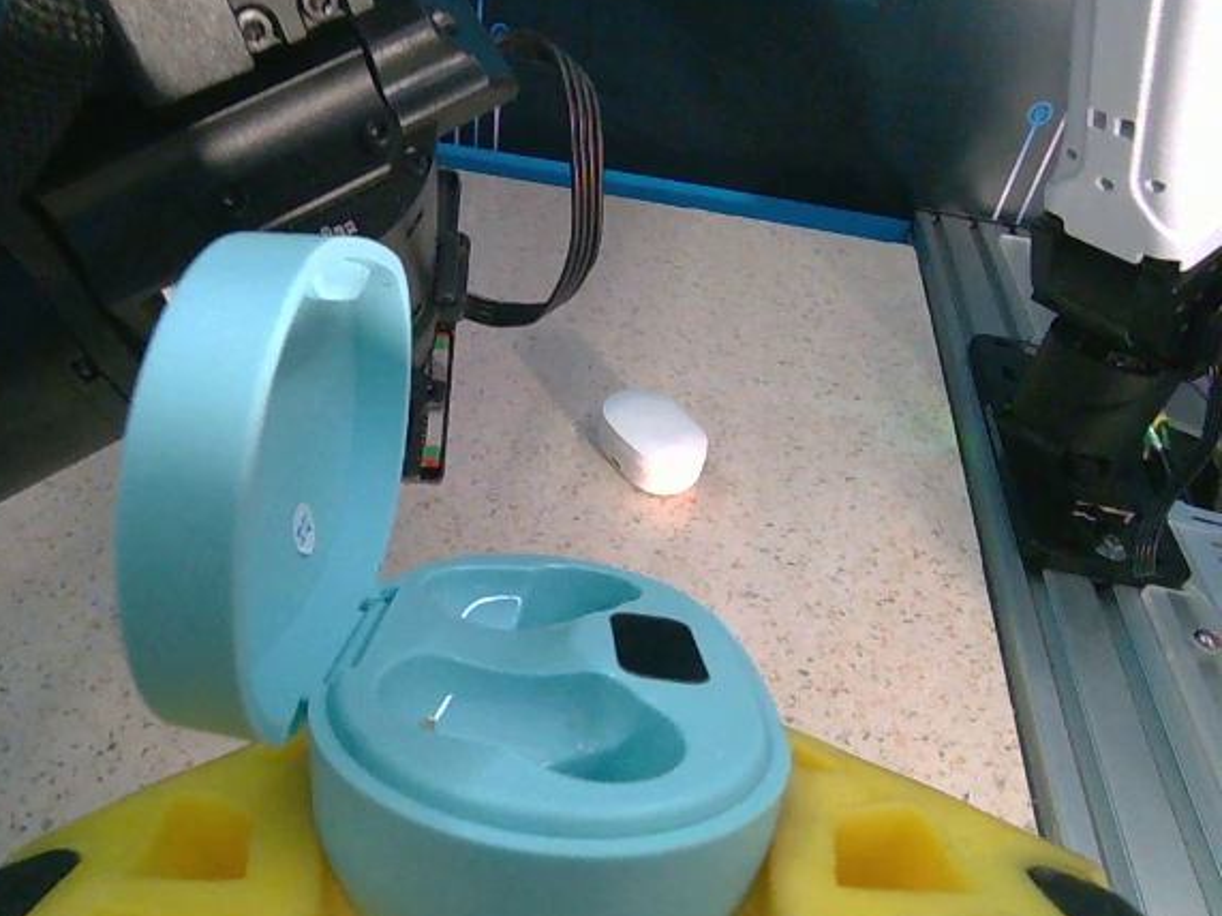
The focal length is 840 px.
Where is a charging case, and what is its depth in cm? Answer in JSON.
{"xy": [548, 773], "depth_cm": 5.6}
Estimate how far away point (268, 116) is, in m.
0.132
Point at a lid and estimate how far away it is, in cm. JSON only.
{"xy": [253, 341], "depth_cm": 5.2}
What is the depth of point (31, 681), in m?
0.298
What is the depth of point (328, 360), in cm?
8.0
